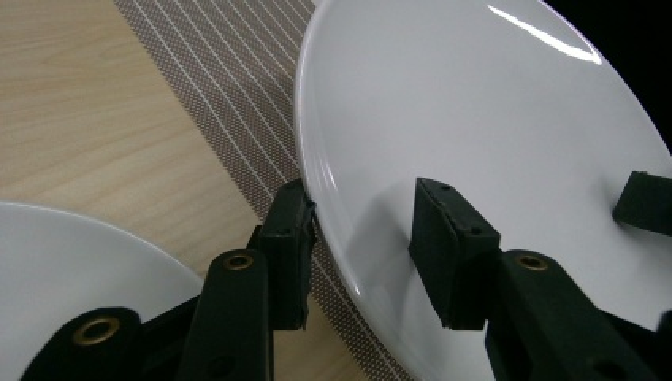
[request] Let me check the distance from the point seen at <64, 254> to the big plate seen at <476, 102>. Reply in plain English.
[reply] distance from the point seen at <64, 254> to the big plate seen at <476, 102> is roughly 173 mm
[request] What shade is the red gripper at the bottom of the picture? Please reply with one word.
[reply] Black
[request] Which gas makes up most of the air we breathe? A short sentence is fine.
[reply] Nitrogen makes up most of the air we breathe.
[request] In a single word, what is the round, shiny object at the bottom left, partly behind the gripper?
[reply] Plate
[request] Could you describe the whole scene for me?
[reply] A dark gripper is reaching over a glossy white plate, with one of its fingers on either side of the rim. Part of another white plate shows at the lower left, and a striped brown woven mat lies on a pale wooden surface.
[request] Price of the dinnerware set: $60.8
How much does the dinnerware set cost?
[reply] The dinnerware set costs $60.8.
